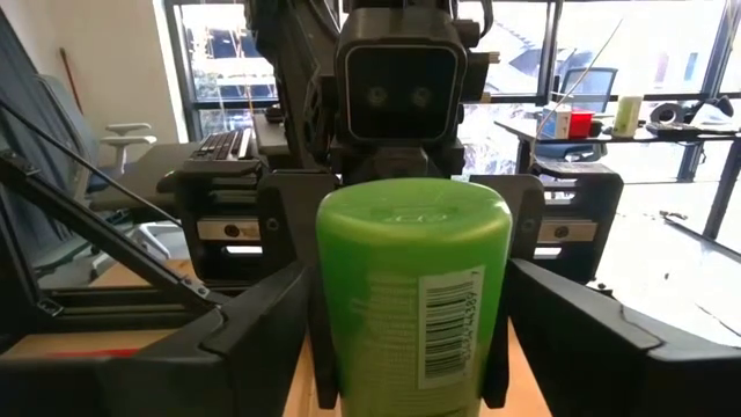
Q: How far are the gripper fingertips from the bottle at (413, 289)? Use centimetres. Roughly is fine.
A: Approximately 4 centimetres
